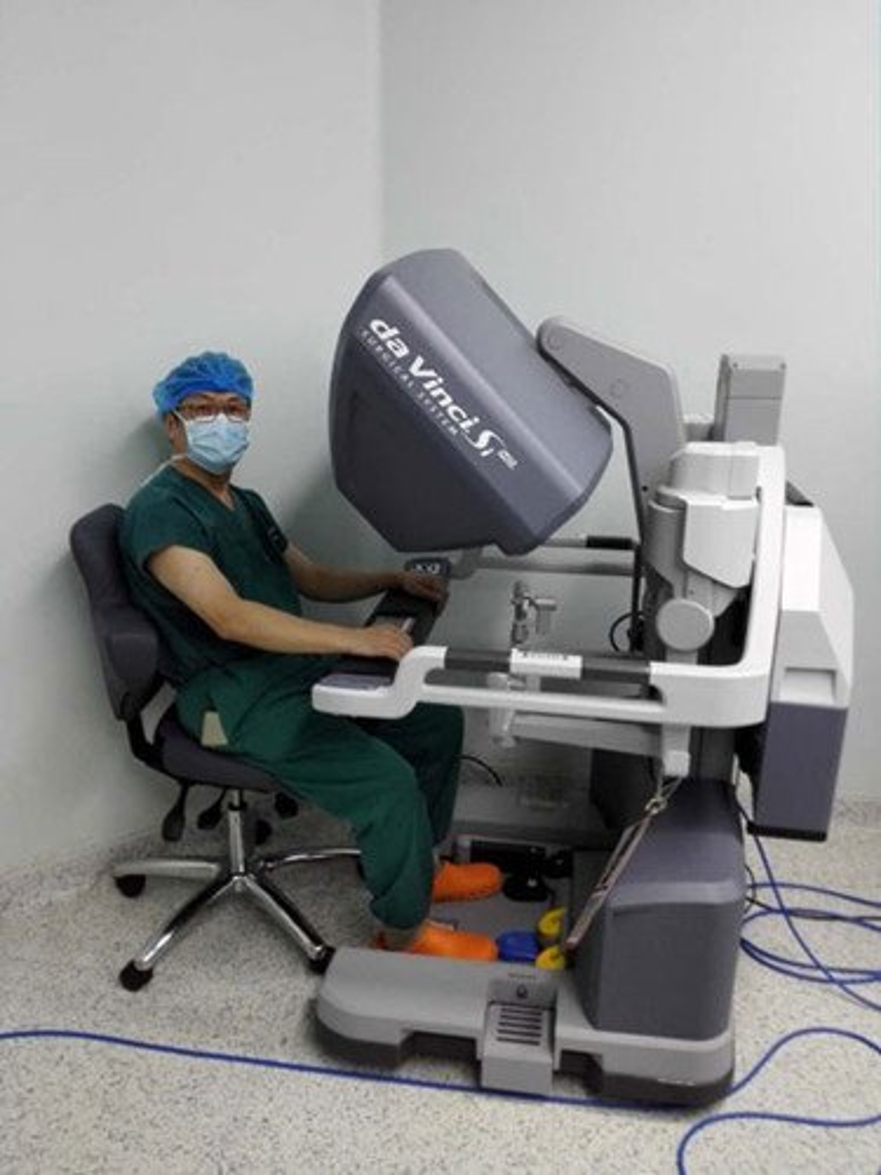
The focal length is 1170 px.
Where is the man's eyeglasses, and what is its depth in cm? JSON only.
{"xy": [214, 412], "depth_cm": 236.3}
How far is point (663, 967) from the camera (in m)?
2.041
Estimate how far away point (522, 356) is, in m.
2.002
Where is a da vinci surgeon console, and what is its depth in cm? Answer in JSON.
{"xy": [637, 708], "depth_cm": 190.6}
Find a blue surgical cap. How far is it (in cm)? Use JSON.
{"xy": [203, 379], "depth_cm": 233.8}
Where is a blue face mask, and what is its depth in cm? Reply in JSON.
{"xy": [217, 442], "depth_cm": 235.4}
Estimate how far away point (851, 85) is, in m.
2.562
